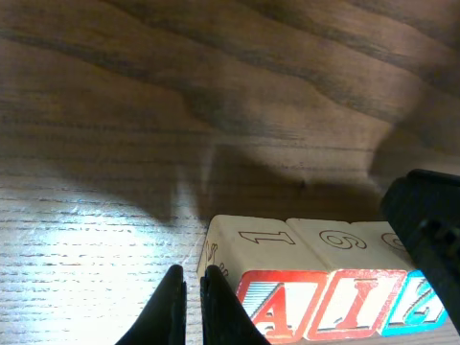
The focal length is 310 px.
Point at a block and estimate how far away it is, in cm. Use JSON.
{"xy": [272, 268], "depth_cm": 8.8}
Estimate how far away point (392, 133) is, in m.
0.12
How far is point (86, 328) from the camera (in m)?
0.12
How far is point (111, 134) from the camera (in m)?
0.09
